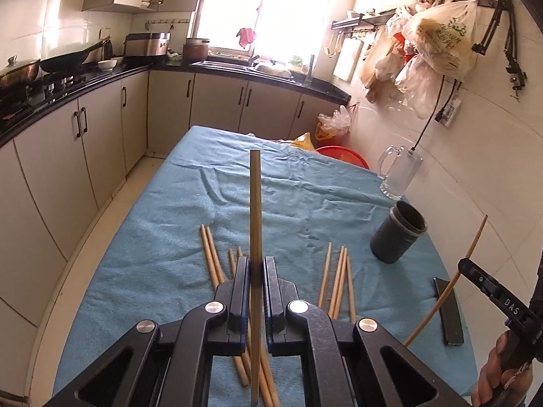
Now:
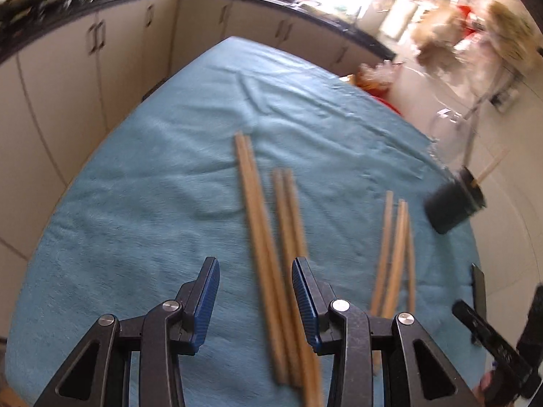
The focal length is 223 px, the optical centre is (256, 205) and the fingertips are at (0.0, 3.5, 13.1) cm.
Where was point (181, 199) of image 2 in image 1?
[170, 277]
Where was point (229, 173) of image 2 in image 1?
[198, 256]
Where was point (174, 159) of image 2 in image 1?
[162, 250]
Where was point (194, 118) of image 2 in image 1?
[171, 217]
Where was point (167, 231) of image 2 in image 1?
[164, 297]
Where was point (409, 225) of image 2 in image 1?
[348, 266]
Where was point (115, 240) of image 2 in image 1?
[132, 305]
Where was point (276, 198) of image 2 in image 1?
[231, 268]
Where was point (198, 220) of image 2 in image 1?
[182, 289]
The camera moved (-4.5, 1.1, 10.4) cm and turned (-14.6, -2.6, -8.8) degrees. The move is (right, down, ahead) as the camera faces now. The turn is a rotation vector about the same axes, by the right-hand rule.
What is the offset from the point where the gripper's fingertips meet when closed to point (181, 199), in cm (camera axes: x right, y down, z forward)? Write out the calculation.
Match in image 1: (170, 277)
Lens distortion: small
With the camera's turn undone = (170, 277) rotated by (14.6, 2.6, 8.8) degrees = (179, 205)
Disparity in y = 205 - 199 = 6 px, too small to triangulate
Depth by eye ≈ 17.6 cm
Right of the camera ≈ -6.2 cm
Down from the camera ≈ -0.5 cm
From the fingertips = (right, down, depth) - fingertips = (-6.2, -0.5, 17.6) - (0.0, 3.5, 13.1) = (-6.2, -4.0, 4.5) cm
Between the fingers? no
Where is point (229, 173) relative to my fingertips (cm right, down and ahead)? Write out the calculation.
Match in image 1: (198, 256)
Lens distortion: too large to triangulate
Depth by eye ≈ 20.6 cm
Right of the camera = (x - centre x) × depth / focal length = (229 - 256) × 20.6 / 223 = -2.5 cm
Down from the camera = (y - centre y) × depth / focal length = (173 - 205) × 20.6 / 223 = -3.0 cm
From the fingertips = (right, down, depth) - fingertips = (-2.5, -3.0, 20.6) - (0.0, 3.5, 13.1) = (-2.5, -6.5, 7.5) cm
Between the fingers? no
